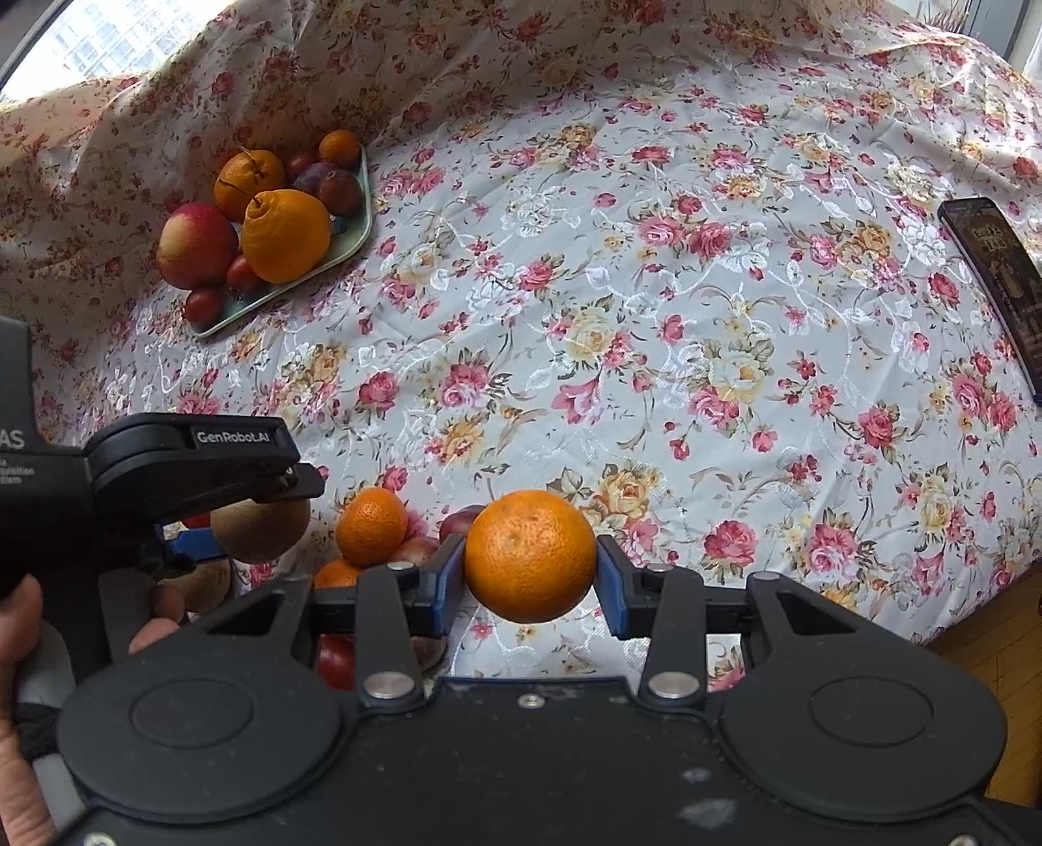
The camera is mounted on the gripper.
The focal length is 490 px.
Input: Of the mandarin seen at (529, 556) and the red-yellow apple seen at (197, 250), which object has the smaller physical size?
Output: mandarin
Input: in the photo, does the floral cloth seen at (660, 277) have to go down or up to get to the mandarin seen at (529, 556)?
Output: down
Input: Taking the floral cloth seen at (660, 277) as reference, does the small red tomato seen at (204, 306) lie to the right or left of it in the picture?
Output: left
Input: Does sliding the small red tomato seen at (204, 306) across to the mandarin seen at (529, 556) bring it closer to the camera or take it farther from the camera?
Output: closer
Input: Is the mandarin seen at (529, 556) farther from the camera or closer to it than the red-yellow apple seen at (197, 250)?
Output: closer
